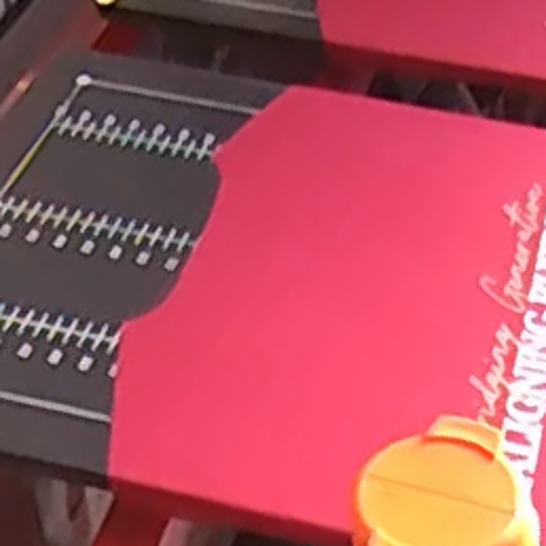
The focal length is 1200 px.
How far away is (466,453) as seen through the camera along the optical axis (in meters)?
0.41

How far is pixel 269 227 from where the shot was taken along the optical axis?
85.5cm

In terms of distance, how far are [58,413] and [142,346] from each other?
7.1 cm

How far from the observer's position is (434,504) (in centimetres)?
39.7

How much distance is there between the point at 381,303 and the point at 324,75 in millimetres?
332

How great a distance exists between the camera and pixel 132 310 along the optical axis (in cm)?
80.2

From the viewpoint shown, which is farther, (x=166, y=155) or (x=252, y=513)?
(x=166, y=155)

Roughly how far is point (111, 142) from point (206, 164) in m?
0.08

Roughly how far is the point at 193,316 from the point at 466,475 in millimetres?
410

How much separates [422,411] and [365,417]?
3.6 centimetres

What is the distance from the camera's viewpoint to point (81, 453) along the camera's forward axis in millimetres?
715

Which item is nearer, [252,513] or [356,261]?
[252,513]

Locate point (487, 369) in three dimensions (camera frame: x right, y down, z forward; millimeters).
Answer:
(137, 62, 762)

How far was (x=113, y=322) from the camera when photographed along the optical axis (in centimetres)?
79.5

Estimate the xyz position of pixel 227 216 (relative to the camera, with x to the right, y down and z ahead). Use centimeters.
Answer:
(-3.2, -4.0, 86.1)

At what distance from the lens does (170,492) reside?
694 millimetres

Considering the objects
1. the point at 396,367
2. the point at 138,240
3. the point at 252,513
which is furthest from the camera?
the point at 138,240

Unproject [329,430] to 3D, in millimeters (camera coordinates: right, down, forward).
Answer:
(34, 96, 731)

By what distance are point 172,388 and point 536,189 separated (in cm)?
32.7

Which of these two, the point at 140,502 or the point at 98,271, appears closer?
the point at 140,502

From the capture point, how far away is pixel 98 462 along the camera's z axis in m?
0.71

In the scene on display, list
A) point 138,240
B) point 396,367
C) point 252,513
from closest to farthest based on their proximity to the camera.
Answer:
point 252,513
point 396,367
point 138,240

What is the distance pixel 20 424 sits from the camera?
2.399 ft
